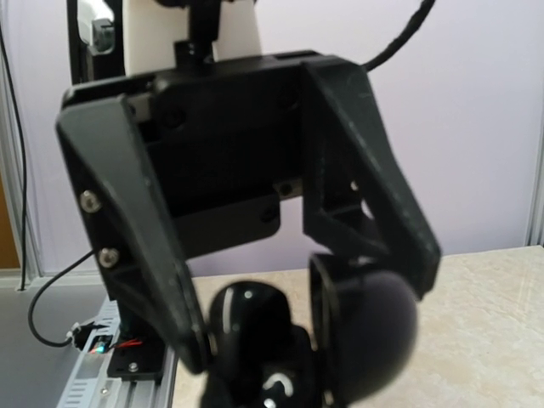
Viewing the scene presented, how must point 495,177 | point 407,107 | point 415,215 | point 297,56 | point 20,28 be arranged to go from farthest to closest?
point 495,177 > point 407,107 > point 20,28 > point 297,56 > point 415,215

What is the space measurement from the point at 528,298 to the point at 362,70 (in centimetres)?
64.5

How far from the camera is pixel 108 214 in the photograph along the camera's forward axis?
105mm

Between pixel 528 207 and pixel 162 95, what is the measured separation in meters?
0.93

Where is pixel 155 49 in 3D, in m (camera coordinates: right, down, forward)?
(-0.039, -0.055, 0.146)

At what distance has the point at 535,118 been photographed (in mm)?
790

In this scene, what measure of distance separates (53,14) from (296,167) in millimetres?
660

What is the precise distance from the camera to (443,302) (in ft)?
2.08

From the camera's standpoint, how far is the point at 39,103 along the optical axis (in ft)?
2.21

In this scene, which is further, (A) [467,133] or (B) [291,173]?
(A) [467,133]

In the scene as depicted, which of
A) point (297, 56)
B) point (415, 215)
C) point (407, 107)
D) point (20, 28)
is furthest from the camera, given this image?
point (407, 107)

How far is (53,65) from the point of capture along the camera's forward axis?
657 mm

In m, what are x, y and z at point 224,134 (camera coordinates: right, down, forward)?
(-0.014, -0.023, 0.142)

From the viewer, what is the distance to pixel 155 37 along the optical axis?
0.14 meters

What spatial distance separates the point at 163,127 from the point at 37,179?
693mm

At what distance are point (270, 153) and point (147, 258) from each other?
3.03 inches

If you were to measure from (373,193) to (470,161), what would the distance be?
779 mm

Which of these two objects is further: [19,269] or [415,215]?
[19,269]

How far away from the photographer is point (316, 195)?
0.16 meters

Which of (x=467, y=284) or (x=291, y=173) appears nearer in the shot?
(x=291, y=173)

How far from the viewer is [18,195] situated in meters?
0.70

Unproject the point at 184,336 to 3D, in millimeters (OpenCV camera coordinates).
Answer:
(-16, 26, 82)

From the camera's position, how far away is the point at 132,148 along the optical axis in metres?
0.11
